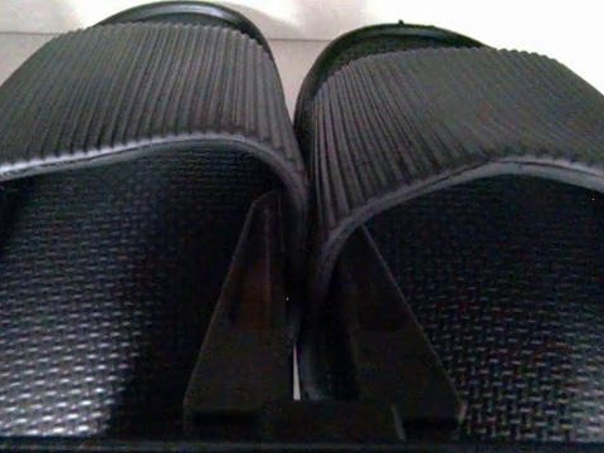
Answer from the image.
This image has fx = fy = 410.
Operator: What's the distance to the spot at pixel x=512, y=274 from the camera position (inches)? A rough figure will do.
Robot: Around 8 inches.
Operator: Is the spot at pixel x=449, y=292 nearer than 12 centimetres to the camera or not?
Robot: no
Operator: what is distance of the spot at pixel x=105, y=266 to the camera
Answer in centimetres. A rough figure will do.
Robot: I'd say 16 centimetres.
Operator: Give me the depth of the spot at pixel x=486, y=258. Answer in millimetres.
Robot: 199 millimetres, roughly.
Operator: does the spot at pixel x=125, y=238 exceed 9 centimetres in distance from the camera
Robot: yes
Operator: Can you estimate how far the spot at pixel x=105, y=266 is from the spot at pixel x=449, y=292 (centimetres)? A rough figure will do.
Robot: I get 15 centimetres.
